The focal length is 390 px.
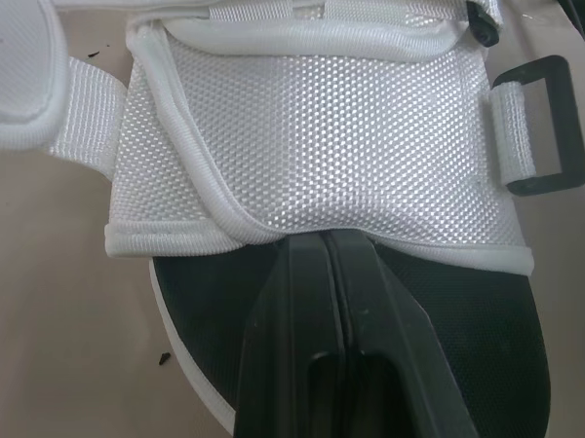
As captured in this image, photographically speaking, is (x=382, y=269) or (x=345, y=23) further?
(x=345, y=23)

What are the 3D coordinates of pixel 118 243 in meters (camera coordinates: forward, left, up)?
(0.094, 0.043, -0.006)

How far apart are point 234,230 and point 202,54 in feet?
0.157

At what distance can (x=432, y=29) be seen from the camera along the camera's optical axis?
0.342ft

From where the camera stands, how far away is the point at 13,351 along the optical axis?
91mm

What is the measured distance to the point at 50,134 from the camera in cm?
8.5

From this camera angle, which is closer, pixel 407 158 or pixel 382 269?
pixel 382 269

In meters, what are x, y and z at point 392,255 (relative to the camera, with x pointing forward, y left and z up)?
(0.098, -0.025, -0.009)

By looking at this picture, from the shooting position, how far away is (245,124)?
0.092m

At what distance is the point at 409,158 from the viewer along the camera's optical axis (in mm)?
96

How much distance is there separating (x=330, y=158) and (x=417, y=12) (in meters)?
0.050

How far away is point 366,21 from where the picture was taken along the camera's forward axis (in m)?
0.097

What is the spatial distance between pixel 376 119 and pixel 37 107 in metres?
0.076

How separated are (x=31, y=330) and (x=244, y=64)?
0.280 ft

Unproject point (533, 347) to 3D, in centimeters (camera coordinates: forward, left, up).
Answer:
(10.0, -6.3, -3.4)

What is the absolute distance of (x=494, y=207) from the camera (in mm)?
108

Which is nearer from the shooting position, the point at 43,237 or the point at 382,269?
the point at 382,269

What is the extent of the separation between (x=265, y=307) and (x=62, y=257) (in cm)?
6.8

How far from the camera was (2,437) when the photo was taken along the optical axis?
8.2 cm

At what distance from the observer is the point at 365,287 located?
0.210ft

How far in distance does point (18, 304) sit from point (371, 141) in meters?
0.099
